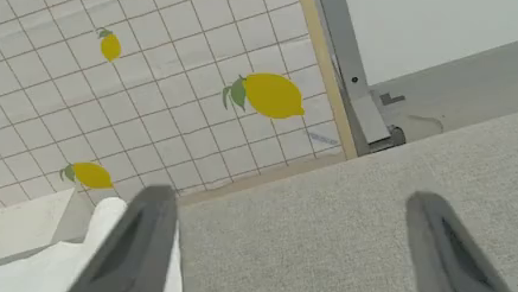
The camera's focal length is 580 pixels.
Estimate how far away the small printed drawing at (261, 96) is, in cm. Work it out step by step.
True size ~ 12.3 cm
Edges: (223, 96), (301, 96)
Apparent size = 301 - 223 = 78 px
Distance = focal length * true size / apparent size = 580 * 12.3 / 78 = 91.5 cm
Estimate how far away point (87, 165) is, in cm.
98.7
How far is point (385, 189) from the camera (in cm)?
38.7
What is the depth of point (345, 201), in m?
0.388
